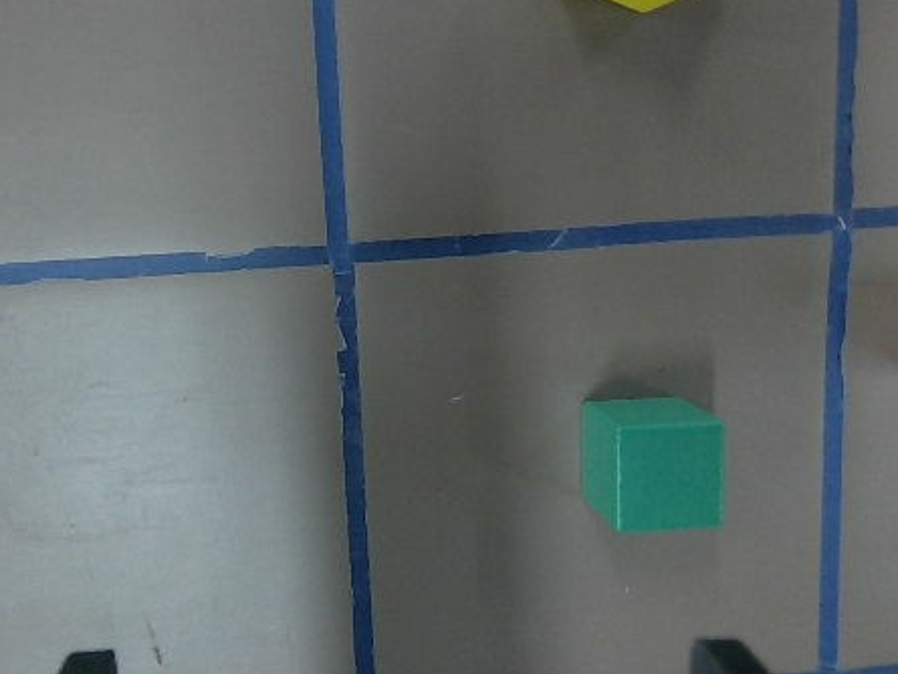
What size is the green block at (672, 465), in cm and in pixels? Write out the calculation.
Actual size ≈ 6.4 cm
Edges: (582, 465), (723, 465)
Apparent size = 723 - 582 = 141 px
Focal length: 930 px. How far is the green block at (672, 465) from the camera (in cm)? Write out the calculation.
Depth = focal length × actual size / apparent size = 930 × 6.4 / 141 = 42.2 cm
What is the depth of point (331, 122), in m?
0.428
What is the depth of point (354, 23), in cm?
42.1
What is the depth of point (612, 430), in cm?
41.8
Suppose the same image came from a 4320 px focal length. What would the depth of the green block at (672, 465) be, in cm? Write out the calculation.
Depth = focal length × actual size / apparent size = 4320 × 6.4 / 141 = 196.1 cm
